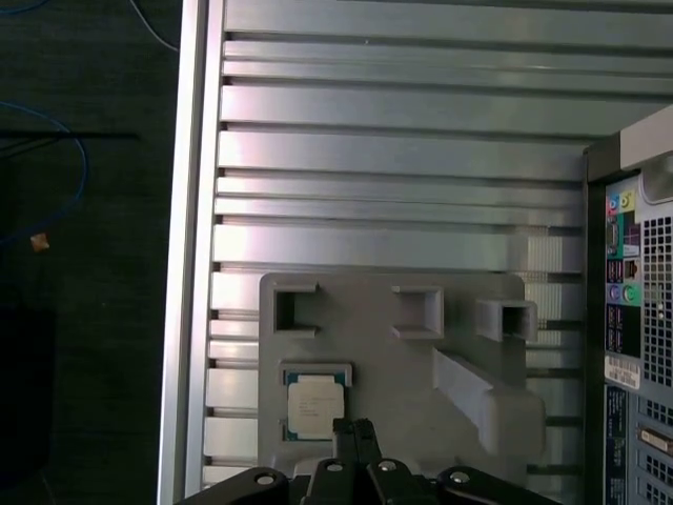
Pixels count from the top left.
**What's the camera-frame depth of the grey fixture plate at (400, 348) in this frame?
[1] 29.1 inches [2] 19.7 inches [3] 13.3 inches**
[3]

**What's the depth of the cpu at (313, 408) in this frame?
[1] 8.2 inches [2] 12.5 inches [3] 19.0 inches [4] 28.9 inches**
[2]

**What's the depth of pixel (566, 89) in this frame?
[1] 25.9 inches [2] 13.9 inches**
[2]

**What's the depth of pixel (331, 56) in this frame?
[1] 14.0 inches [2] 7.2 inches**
[1]

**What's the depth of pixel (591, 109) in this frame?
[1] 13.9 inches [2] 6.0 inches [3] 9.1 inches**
[1]

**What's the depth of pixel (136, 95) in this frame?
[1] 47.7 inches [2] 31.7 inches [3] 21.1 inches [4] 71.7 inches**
[1]

